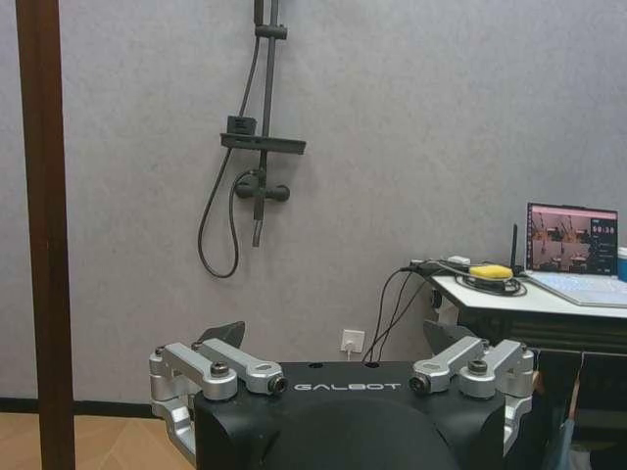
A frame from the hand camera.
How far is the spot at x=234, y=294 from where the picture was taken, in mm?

The range from the camera to the spot at x=234, y=294 is 1219 mm.

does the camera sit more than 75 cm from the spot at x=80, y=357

yes

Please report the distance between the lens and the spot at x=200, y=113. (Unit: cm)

Measured from the camera, the spot at x=200, y=113 is 113.8 cm away.

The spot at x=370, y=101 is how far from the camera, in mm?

In this image, the depth of the spot at x=370, y=101 is roughly 1156 mm.

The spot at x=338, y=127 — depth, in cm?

The estimated depth of the spot at x=338, y=127 from the camera is 116.3 cm.

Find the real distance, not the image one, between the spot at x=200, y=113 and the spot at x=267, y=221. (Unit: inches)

Measured in 3D, the distance from the spot at x=200, y=113 to the spot at x=267, y=221 is 16.8 in.

